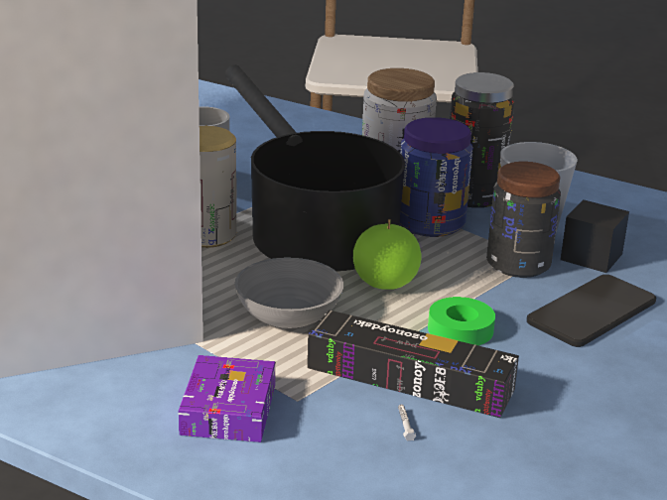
| front-most of the phone near (591, 310), the bolt near (406, 424) | the bolt |
| the box near (413, 362) distance from lens | 1.09 m |
| point-to-point distance the bolt near (406, 424)–the box near (413, 362) | 0.06 m |
| depth at the jar near (523, 219) | 1.27 m |
| true distance the phone near (591, 310) to the point at (31, 143) | 0.58 m |
